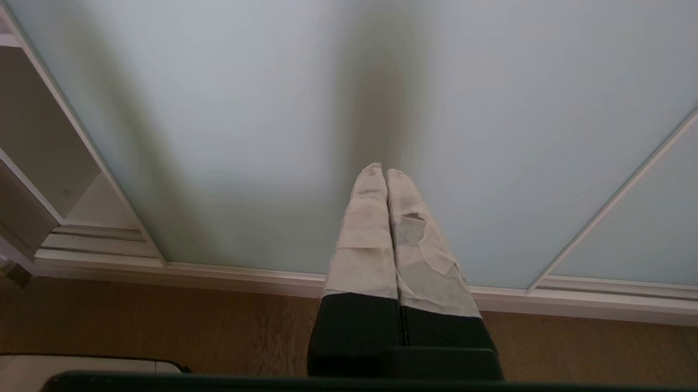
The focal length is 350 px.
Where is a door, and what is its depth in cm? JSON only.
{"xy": [327, 109], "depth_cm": 46.4}
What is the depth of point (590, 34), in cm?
37.7
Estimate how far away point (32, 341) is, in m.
0.74
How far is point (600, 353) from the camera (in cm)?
82.9
